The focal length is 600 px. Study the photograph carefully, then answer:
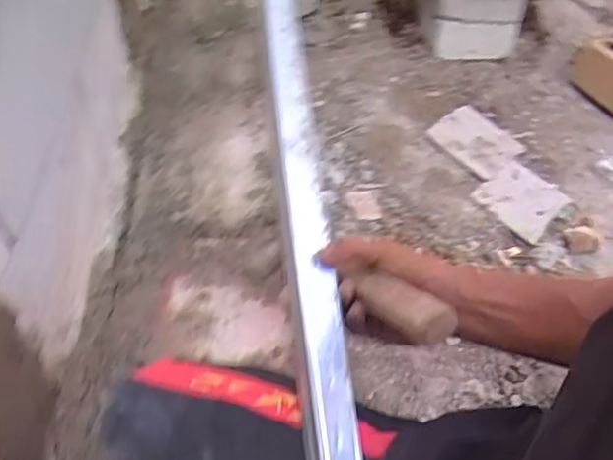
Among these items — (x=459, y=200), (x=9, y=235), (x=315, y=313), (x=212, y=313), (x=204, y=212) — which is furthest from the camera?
(x=459, y=200)

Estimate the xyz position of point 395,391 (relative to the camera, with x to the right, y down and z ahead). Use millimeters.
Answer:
(131, 238, 888)

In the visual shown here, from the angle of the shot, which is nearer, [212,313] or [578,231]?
[212,313]

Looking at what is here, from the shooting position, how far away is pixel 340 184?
3.784ft

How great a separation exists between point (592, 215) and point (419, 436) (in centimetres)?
83.4

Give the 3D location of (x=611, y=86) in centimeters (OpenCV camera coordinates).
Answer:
(79.7, -37.5, 157.1)

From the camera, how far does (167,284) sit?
93.3 centimetres

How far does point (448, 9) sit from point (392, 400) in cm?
91.2

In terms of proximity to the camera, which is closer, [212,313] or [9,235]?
[9,235]

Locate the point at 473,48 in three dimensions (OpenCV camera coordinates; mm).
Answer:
(399, -433, 1438)

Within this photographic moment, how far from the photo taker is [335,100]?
1.282 meters

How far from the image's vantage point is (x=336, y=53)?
4.938 ft

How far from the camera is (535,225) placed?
3.809 feet

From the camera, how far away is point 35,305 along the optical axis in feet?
2.343

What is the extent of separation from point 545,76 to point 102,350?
1184 mm

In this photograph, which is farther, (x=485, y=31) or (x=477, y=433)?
(x=485, y=31)

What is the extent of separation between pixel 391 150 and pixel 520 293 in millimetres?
776

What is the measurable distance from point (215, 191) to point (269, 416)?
626mm

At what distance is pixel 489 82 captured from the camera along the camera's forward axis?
1.384m

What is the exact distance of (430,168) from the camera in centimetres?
121.0

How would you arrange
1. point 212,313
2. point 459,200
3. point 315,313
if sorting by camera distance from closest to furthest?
point 315,313
point 212,313
point 459,200

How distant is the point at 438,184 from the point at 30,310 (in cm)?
78.2

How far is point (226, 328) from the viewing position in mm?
883
